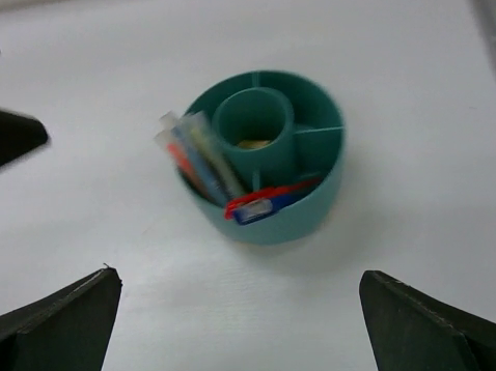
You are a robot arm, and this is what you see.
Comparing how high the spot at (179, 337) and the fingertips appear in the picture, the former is lower.
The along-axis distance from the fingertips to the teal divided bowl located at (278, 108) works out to 21.0 cm.
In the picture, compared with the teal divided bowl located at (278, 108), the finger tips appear lower.
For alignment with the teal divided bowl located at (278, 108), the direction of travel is right.
